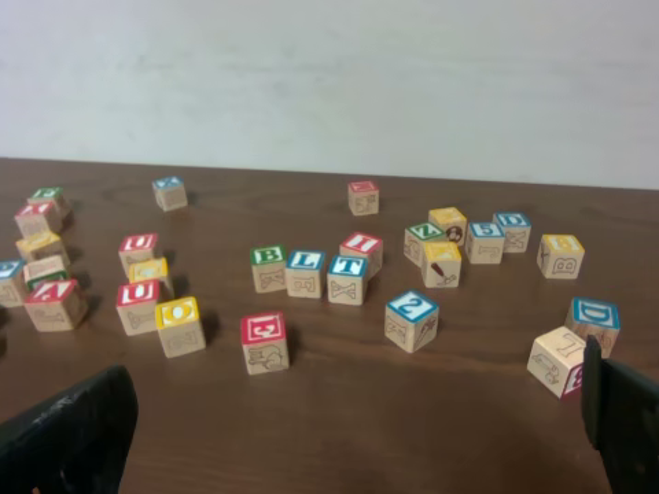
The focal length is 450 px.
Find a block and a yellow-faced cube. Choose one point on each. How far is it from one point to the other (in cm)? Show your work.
Block: pixel (409, 310), depth: about 32.8 cm
Yellow-faced cube: pixel (559, 255), depth: about 40.2 cm
Gap across the image: about 15.0 cm
Depth gap = 40.2 - 32.8 = 7.4 cm
Straight-line distance = sqrt(gap across the image^2 + depth gap^2) = sqrt(15.0^2 + 7.4^2) = 16.7 cm
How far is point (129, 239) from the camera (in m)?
0.421
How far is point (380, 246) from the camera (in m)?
0.414
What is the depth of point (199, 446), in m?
0.268
